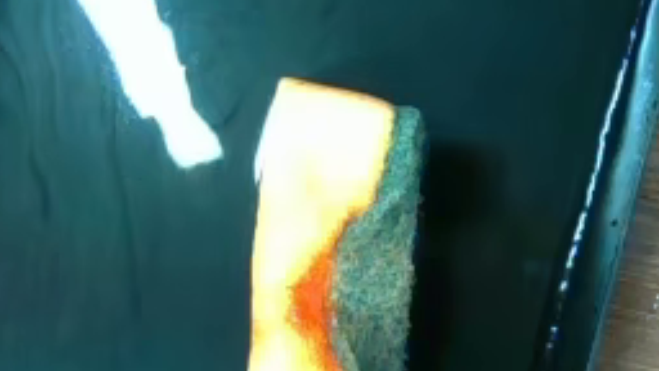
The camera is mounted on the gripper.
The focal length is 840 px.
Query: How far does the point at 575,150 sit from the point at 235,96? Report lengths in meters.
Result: That's roughly 0.094 metres.
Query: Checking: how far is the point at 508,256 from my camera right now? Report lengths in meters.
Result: It's roughly 0.225 metres from the lens.
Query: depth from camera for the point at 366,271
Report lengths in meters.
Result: Approximately 0.199 metres.
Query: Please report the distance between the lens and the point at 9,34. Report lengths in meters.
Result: Depth: 0.247 metres.
